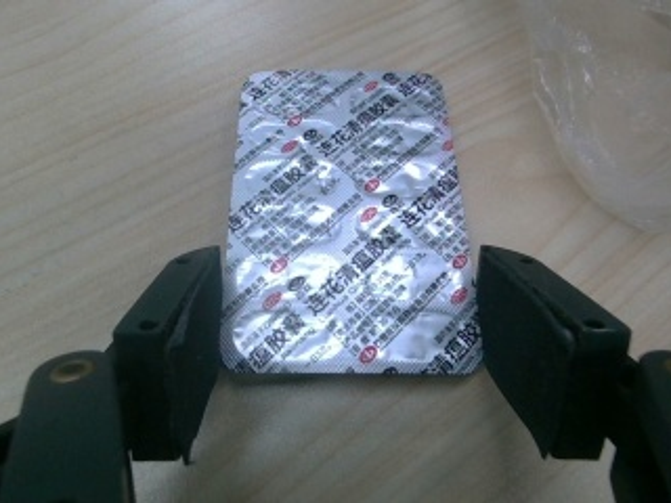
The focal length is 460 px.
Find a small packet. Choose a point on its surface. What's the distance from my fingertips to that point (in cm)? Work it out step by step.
Where the fingertips would meet: pixel (345, 281), depth ≈ 11.4 cm
Small packet: pixel (351, 292), depth ≈ 9.1 cm
Ahead = object depth - fingertip depth = 9.1 - 11.4 = -2.3 cm
Right of the fingertips ≈ -0.1 cm
Down from the fingertips ≈ 0.1 cm
Distance = √(ahead² + right² + down²) = √((-2.3)² + (-0.1)² + 0.1²) = 2.3 cm
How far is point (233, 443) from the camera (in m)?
0.099
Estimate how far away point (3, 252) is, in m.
0.117
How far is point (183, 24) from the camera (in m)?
0.150
